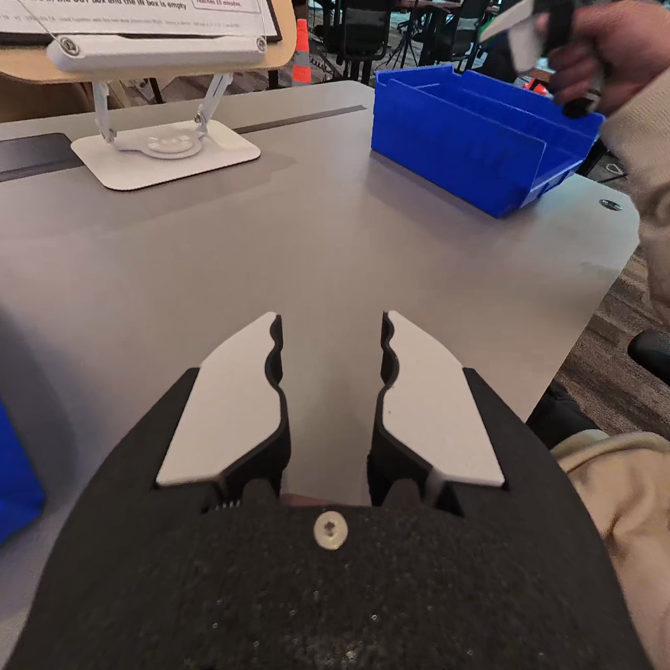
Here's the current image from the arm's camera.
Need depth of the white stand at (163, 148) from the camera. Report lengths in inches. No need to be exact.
The depth is 16in.
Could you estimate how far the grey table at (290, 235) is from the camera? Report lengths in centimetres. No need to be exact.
Approximately 34cm.
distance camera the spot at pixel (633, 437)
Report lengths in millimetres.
Estimated at 338mm.
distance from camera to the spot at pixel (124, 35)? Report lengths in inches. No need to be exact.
It's roughly 10in from the lens.
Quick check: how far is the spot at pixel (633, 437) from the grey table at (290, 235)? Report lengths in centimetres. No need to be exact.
About 48cm apart.
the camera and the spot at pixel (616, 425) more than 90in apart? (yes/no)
no
